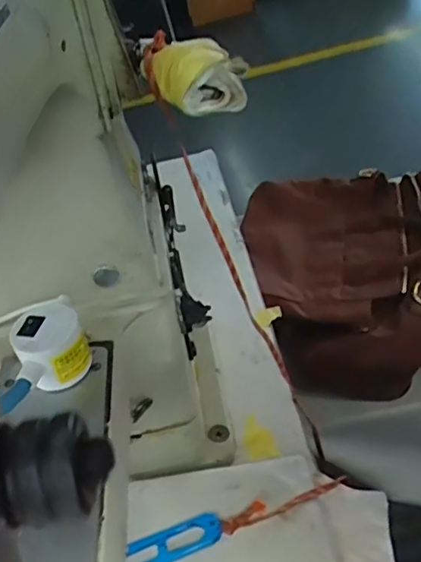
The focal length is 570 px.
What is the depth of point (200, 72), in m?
0.265
